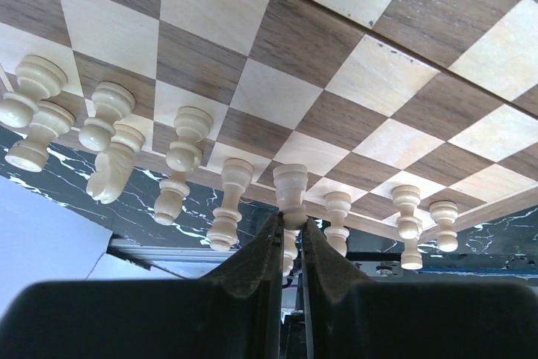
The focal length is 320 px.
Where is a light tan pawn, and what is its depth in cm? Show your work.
Position in the image: (42, 80)
Edges: (8, 125), (50, 61)
Apparent size = sqrt((50 - 8)**2 + (125 - 61)**2) = 77 px
Actual size ~ 2.9 cm
Distance = focal length * actual size / apparent size = 320 * 2.9 / 77 = 12.1 cm
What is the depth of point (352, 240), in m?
0.340
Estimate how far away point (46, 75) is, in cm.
12.5
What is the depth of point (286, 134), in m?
0.151
